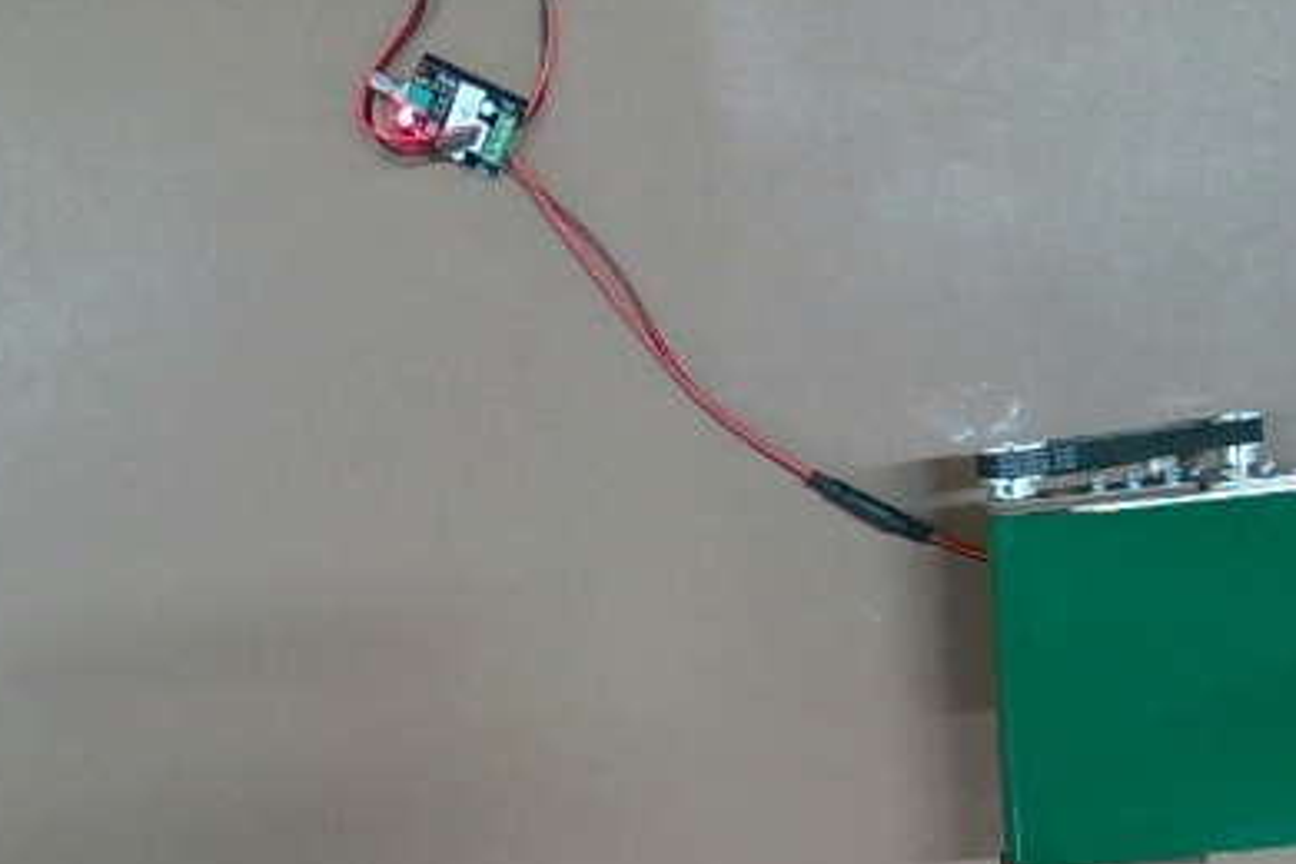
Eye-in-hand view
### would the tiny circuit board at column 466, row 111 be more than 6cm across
No.

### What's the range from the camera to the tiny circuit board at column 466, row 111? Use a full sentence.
Along the camera's viewing axis, the tiny circuit board at column 466, row 111 is 54.3cm out.

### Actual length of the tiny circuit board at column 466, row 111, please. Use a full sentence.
Measured along its longest side, the tiny circuit board at column 466, row 111 is about 5.1cm.

